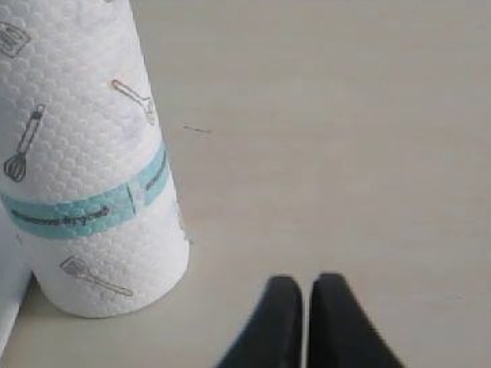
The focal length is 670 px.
The gap between the jaw tips and the roll near 49,76 is about 186 millimeters.
